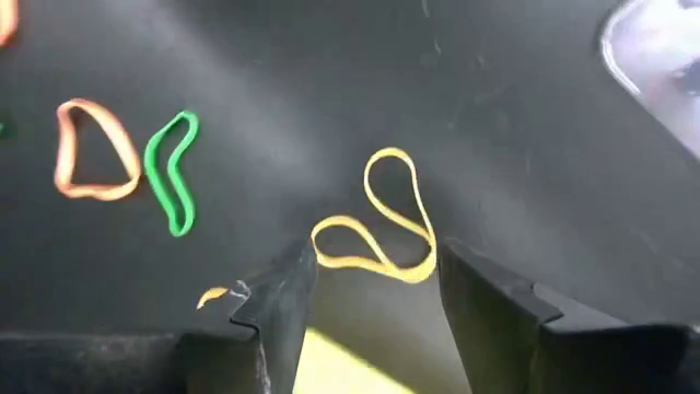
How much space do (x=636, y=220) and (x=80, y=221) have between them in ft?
1.105

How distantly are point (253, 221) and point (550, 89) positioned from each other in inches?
7.46

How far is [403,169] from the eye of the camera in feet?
0.685

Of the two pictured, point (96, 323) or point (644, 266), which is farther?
point (96, 323)

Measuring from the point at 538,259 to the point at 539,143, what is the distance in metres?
0.067

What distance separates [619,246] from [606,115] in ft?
0.246

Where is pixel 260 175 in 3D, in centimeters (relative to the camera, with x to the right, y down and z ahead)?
(-5.3, -1.1, 21.6)

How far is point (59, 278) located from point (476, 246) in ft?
0.870

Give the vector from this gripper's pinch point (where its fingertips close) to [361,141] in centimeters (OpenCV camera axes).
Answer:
(-0.3, -4.9, 10.1)

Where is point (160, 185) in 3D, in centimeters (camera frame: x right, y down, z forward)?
(-11.7, -0.5, 22.0)

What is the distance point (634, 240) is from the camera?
201 mm

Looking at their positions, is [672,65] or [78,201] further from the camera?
[78,201]

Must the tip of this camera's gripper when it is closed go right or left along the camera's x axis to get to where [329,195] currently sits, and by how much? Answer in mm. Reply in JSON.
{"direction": "left", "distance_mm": 22}

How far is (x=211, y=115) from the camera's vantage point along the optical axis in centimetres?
21.6

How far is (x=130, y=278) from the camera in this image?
226 mm

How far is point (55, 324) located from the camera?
23.2 centimetres

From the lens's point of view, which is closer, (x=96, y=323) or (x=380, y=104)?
(x=380, y=104)

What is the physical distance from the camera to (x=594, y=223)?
0.202m

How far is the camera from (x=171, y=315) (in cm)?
22.5

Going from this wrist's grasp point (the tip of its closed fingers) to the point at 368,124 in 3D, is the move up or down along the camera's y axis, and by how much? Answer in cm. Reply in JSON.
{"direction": "up", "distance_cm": 6.0}

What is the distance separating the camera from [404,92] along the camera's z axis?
0.678 feet

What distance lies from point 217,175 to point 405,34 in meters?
0.140

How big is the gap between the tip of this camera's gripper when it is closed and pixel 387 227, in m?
0.103

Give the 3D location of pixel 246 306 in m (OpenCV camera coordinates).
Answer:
(-0.018, 0.020, 0.064)

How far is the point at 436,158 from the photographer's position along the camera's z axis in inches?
8.15
